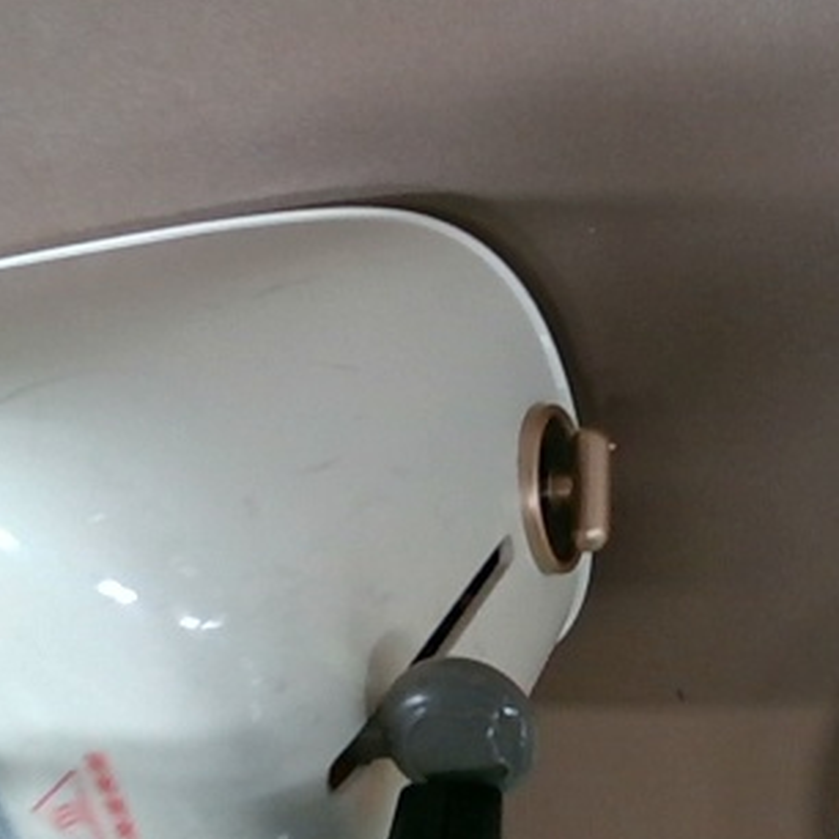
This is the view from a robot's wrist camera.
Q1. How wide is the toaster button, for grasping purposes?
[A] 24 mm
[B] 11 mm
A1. A

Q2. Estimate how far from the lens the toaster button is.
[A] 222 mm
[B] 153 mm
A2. B

